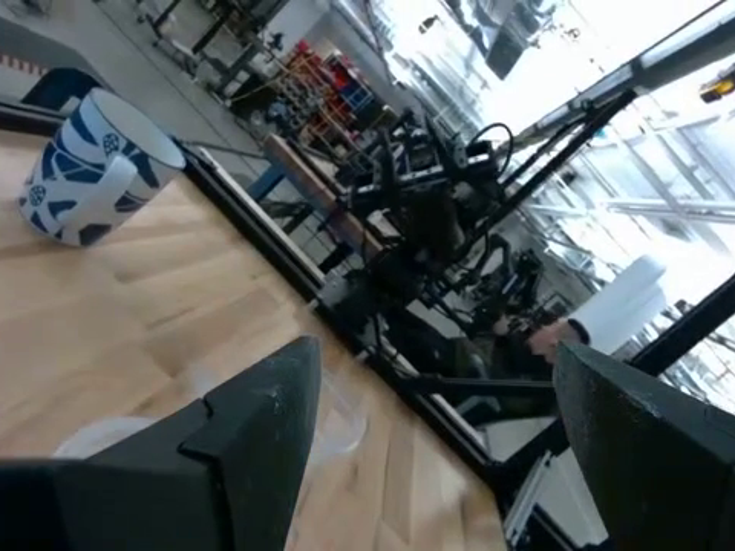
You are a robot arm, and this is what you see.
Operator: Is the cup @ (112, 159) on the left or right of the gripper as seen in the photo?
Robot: Left
